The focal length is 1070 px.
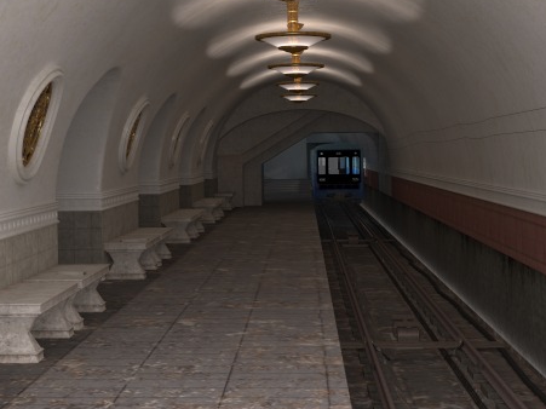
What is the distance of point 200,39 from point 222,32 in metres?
0.70

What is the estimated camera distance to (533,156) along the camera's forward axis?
12.7 metres

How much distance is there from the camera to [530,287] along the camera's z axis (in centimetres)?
1380

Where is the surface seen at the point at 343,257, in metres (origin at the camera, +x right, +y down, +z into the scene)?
(1.78, 1.34, 27.52)

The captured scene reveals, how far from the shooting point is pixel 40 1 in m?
8.81

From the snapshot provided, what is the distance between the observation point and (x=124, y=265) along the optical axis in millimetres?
15097

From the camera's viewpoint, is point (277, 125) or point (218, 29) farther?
point (277, 125)

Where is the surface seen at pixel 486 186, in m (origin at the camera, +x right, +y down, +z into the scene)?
(3.20, -0.27, 16.23)

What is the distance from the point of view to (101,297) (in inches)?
520

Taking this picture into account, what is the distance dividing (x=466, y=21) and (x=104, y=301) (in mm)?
5232

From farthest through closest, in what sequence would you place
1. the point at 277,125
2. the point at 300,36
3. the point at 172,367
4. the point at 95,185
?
the point at 277,125 → the point at 95,185 → the point at 300,36 → the point at 172,367

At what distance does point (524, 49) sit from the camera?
1100 centimetres

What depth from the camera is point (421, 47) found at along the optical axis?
16.2 metres

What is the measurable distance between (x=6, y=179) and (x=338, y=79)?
21007 millimetres

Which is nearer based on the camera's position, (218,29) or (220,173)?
(218,29)

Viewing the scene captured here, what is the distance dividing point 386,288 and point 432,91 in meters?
5.44

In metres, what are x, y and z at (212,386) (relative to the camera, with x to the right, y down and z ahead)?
(-0.45, 1.36, 8.08)

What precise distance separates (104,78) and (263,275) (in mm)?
3642

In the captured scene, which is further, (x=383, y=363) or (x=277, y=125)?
(x=277, y=125)

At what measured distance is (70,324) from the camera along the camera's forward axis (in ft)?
34.3

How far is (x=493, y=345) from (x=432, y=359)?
33.2 inches

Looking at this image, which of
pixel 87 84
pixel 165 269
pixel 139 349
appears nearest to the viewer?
pixel 139 349

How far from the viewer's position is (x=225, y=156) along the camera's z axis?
35056 mm
